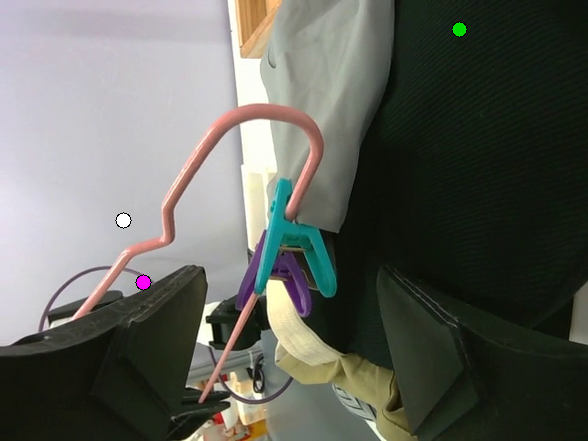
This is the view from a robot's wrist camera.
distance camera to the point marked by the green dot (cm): 12
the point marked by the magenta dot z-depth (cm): 85
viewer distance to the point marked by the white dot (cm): 81
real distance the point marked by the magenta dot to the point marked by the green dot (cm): 87
